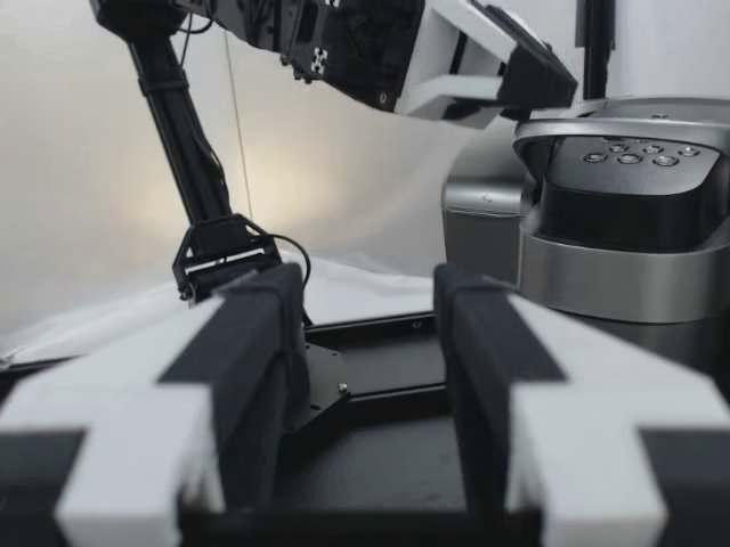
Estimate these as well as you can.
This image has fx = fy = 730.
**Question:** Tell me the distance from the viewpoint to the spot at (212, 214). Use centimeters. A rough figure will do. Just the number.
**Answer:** 63

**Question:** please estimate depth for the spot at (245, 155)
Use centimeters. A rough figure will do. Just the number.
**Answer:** 107

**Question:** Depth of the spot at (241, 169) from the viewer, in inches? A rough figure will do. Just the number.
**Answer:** 43

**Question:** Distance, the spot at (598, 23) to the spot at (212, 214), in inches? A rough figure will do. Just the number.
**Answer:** 22

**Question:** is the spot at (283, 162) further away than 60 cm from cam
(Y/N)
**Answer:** Y

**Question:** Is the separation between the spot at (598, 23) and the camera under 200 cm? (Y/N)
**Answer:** Y

